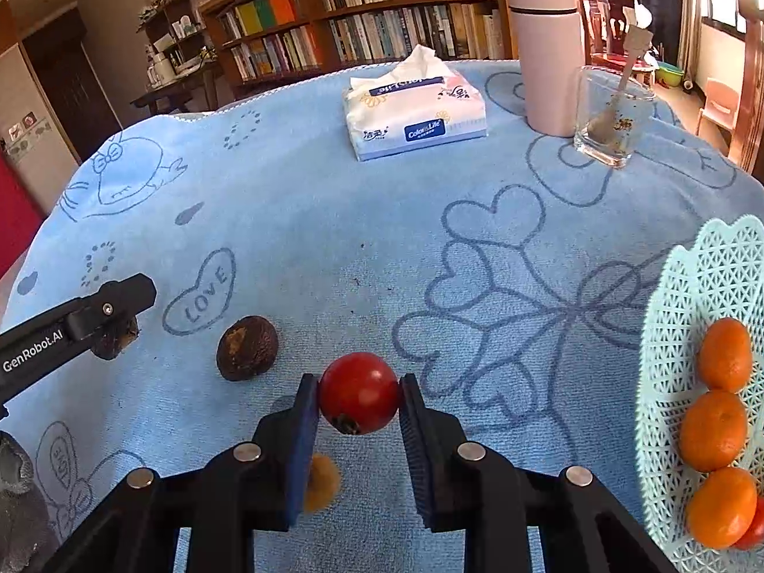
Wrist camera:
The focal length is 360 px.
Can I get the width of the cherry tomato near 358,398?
2.5 centimetres
